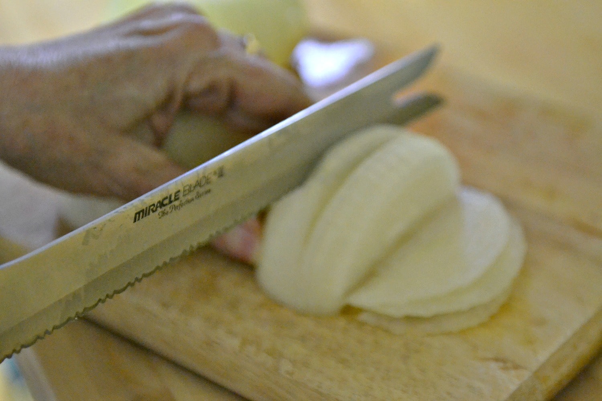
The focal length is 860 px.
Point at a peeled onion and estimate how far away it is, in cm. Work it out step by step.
Pixel: (388, 233)
Edges: (263, 231), (522, 235)
Size in pixels = √((522 - 263)² + (235 - 231)²) = 259 px
Actual size ≈ 11.0 cm
Depth = focal length · actual size / size in pixels = 860 · 11.0 / 259 = 36.5 cm
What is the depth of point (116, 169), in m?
0.37
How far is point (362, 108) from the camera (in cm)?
40.3
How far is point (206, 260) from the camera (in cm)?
38.7
